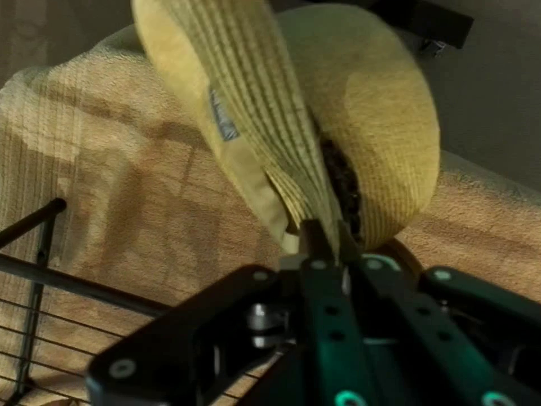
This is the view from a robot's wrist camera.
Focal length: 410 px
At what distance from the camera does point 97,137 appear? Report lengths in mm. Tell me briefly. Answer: 454 mm from the camera.
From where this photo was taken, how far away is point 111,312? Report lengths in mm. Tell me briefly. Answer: I'd estimate 522 mm.
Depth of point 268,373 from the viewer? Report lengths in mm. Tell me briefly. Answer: About 87 mm from the camera.
